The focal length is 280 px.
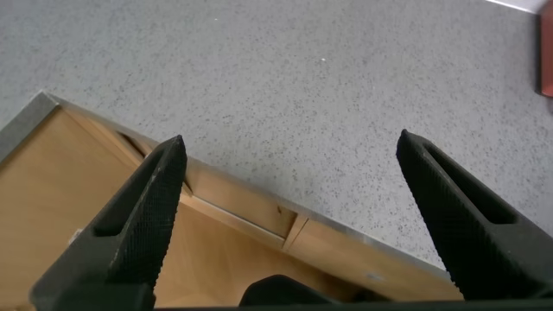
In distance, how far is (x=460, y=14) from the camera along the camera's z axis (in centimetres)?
54.5

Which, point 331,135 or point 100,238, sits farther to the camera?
point 331,135

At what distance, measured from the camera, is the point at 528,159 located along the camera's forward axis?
16.22 inches

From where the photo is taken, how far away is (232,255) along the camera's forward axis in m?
0.98

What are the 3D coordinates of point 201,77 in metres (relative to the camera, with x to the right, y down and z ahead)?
(-0.115, -0.128, 0.462)

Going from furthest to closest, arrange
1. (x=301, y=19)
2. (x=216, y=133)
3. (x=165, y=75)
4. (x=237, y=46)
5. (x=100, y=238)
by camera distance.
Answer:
(x=301, y=19) > (x=237, y=46) > (x=165, y=75) > (x=216, y=133) > (x=100, y=238)

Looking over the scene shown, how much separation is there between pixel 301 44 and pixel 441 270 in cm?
40.7

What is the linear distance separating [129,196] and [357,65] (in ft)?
1.55

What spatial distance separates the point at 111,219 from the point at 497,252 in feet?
0.33

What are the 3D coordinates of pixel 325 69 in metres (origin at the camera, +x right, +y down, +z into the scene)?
(0.093, -0.145, 0.476)

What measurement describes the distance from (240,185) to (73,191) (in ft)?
1.37

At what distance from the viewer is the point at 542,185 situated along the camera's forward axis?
395 mm

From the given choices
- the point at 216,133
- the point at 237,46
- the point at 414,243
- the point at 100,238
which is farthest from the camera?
the point at 237,46

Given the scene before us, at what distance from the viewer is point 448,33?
0.52 m

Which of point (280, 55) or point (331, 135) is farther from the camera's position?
point (280, 55)

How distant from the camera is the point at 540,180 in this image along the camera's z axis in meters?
0.40

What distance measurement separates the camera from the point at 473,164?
40.6cm

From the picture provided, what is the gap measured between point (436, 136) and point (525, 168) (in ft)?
0.43

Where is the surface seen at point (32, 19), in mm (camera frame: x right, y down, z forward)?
(-442, -250, 512)

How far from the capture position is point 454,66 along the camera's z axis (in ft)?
1.60

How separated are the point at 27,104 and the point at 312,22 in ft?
1.64

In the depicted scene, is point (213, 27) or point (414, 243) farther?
point (213, 27)

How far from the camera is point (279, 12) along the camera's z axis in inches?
21.04
